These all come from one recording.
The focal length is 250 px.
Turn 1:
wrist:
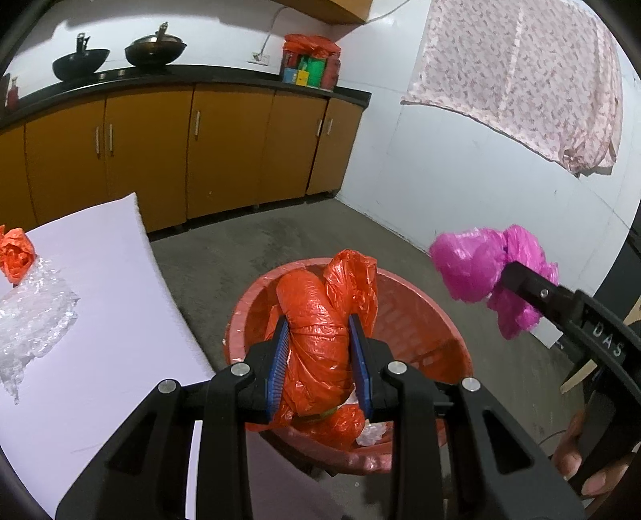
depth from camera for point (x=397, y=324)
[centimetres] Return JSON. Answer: {"value_cm": 35.1}
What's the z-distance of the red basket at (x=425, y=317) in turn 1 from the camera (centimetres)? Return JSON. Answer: {"value_cm": 31.6}
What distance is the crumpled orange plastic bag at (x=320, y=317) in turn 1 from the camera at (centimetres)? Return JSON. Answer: {"value_cm": 10.7}
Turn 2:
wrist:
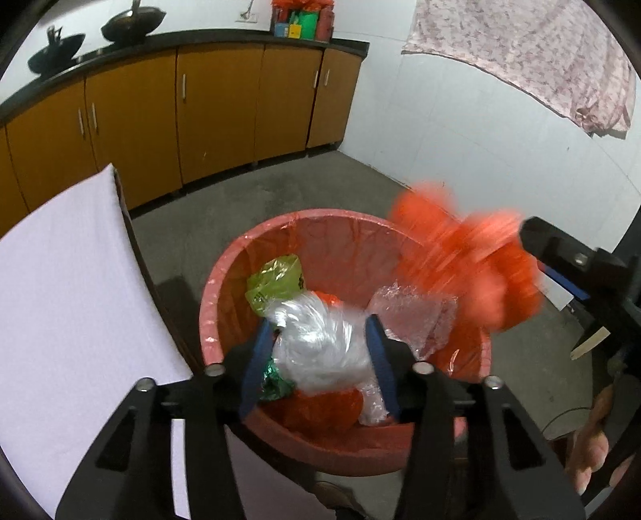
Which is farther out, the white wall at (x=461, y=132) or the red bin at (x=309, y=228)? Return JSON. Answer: {"value": "white wall"}
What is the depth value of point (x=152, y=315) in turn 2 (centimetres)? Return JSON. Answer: {"value_cm": 14.8}
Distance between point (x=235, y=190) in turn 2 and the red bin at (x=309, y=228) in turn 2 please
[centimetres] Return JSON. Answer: {"value_cm": 99.4}
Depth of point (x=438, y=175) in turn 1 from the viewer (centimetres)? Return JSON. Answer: {"value_cm": 127.4}
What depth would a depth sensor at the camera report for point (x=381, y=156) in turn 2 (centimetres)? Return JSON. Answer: {"value_cm": 147.7}
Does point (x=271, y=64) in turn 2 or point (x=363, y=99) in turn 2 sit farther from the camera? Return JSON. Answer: {"value": "point (x=363, y=99) in turn 2"}
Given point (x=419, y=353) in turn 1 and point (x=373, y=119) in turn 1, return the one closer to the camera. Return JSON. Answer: {"value": "point (x=419, y=353) in turn 1"}
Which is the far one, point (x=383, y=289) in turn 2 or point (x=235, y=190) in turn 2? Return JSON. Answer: {"value": "point (x=235, y=190) in turn 2"}
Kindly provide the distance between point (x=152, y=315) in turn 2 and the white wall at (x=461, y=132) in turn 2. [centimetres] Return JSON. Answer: {"value_cm": 146.3}
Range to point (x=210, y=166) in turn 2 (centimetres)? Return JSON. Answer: {"value_cm": 104.3}
